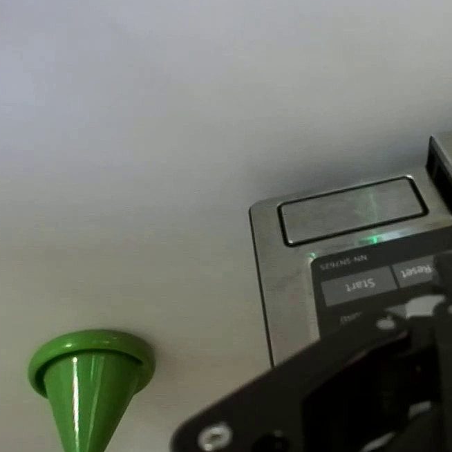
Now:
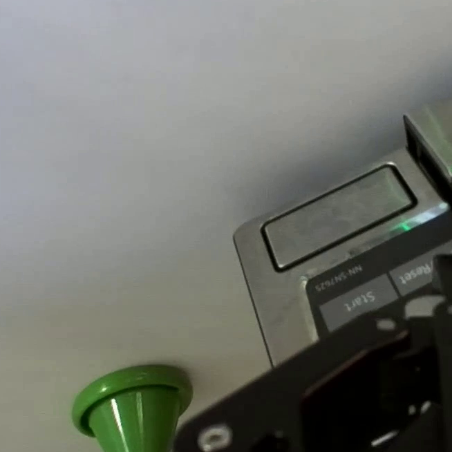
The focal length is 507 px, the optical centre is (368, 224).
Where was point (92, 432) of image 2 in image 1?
[44, 388]
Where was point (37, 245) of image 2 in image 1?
[62, 175]
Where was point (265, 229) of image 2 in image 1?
[281, 208]
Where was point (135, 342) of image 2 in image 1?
[116, 303]
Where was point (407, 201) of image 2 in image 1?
[419, 210]
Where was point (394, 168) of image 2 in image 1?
[412, 180]
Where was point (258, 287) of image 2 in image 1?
[266, 256]
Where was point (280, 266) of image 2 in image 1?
[290, 242]
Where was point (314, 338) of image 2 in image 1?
[312, 314]
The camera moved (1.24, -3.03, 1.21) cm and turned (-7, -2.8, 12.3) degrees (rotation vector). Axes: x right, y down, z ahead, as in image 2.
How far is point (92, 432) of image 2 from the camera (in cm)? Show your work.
Same point in image 1: (44, 388)
Lens distortion: small
Corrected for the turn = (44, 388) rotated by (7, 2.8, -12.3) degrees = (122, 377)
Parallax in y = 377 - 432 = -55 px
Pixels from centre = 377 - 224 = 153 px
Depth = (focal length × move down - pixels from centre × move ahead) / parallax = (507 × (-3.03) - 153 × 1.21) / (-55) = (-1536.21 - 185.13) / (-55) = -1721.34 / (-55) = 31.3 cm
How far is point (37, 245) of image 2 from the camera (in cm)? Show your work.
Same point in image 1: (62, 175)
Lens distortion: small
Corrected for the turn = (62, 175) rotated by (7, 2.8, -12.3) degrees = (82, 177)
Parallax in y = 177 - 245 = -68 px
Pixels from centre = 177 - 224 = -47 px
Depth = (focal length × move down - pixels from centre × move ahead) / parallax = (507 × (-3.03) - (-47) × 1.21) / (-68) = (-1536.21 - (-56.87)) / (-68) = -1479.34 / (-68) = 21.8 cm
